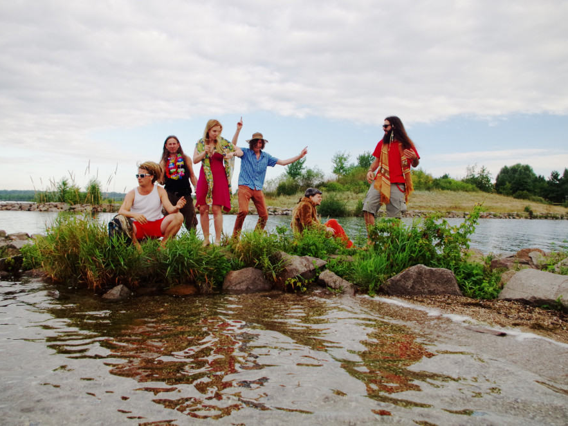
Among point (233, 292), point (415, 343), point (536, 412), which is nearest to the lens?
point (536, 412)

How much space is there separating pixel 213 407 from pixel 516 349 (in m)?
2.52

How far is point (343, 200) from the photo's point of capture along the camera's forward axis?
28.7m

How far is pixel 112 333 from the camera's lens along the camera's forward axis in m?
3.38

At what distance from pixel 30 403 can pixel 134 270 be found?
10.1 ft

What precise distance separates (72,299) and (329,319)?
305cm

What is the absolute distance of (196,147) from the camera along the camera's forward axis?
6955mm

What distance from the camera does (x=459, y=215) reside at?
30.8 meters

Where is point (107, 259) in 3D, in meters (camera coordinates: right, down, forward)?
(-2.39, 0.62, 5.18)

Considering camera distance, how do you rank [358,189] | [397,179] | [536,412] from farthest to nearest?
[358,189], [397,179], [536,412]

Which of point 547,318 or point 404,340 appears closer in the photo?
point 404,340

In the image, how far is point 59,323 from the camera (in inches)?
143

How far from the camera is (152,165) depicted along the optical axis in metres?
5.98

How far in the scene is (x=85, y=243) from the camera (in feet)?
17.1

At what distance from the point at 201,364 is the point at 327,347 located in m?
1.02

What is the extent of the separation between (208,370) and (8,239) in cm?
787

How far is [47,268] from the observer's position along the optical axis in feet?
18.1

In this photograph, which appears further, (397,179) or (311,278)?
(397,179)

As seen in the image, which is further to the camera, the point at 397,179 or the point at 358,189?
the point at 358,189

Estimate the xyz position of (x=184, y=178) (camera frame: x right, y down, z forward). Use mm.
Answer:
(-1768, -613, 6864)

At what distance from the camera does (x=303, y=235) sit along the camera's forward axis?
21.7 ft

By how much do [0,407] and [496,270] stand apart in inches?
226

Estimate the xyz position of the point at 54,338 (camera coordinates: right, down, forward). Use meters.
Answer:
(-1.92, 1.06, 3.20)
